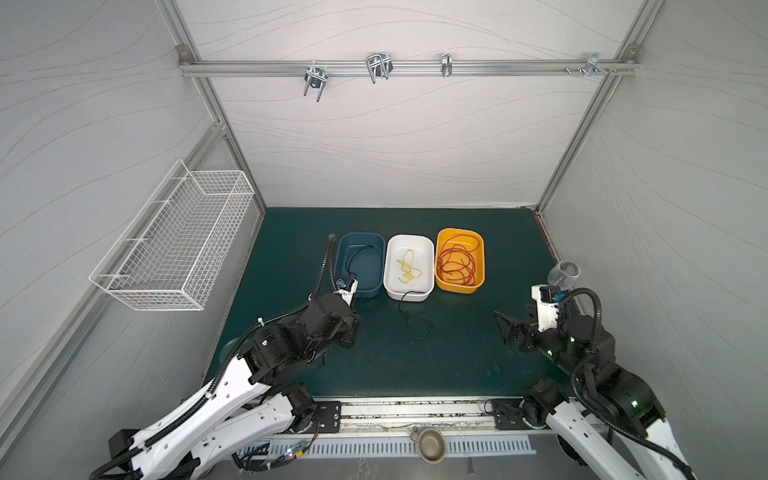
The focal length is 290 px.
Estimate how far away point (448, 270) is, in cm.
102.6
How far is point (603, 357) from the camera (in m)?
0.472
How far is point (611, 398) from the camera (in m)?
0.465
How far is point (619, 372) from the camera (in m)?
0.501
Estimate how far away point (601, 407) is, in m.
0.467
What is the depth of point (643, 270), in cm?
77.7
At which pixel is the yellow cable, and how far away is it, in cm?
(407, 263), 101.9 cm
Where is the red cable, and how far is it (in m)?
(456, 261), 1.068 m
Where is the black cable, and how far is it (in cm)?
(368, 245), 110.0 cm
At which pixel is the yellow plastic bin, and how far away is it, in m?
(460, 253), 1.098 m
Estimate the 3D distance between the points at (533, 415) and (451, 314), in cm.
34.2
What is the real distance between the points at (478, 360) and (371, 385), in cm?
31.3
